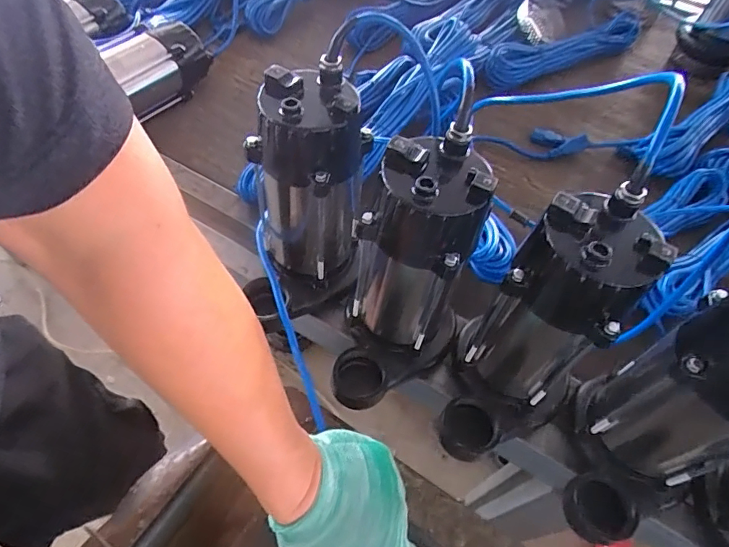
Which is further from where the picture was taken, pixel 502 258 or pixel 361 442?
pixel 502 258

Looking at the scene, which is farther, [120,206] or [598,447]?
[598,447]

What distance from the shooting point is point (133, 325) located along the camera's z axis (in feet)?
0.756

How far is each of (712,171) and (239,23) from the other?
790 millimetres

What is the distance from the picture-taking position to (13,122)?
0.559 feet

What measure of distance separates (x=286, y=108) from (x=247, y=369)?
20.7 centimetres

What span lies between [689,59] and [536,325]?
755 mm

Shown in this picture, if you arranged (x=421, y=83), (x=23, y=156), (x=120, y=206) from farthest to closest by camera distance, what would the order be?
(x=421, y=83), (x=120, y=206), (x=23, y=156)

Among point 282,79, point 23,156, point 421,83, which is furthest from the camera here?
point 421,83

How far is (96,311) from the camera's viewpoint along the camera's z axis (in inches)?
9.21

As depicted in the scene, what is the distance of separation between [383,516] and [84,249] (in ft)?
0.933

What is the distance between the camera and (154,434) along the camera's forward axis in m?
0.725

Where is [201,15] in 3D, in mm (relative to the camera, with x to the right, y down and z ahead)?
(-301, -475, 867)

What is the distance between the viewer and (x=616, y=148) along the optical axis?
0.703 metres

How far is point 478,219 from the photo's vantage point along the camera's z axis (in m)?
0.336

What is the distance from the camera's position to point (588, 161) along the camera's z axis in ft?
2.348

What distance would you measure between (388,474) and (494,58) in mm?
693

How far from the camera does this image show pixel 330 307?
0.524 metres

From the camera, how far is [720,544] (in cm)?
41.7

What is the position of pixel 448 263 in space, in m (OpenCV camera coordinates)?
(0.064, -0.008, 0.356)

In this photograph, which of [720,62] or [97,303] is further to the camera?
[720,62]

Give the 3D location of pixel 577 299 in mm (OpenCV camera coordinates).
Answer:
(148, 18, 326)

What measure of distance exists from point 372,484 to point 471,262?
267 millimetres
